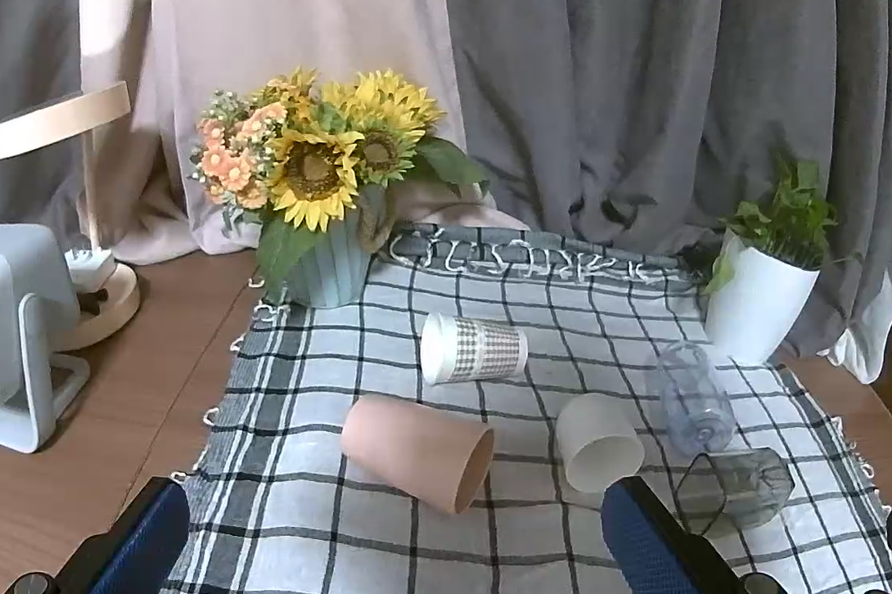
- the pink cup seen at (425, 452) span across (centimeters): 6.5
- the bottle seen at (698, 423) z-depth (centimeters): 39.3
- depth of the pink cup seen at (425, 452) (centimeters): 34.8
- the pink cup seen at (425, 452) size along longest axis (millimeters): 118
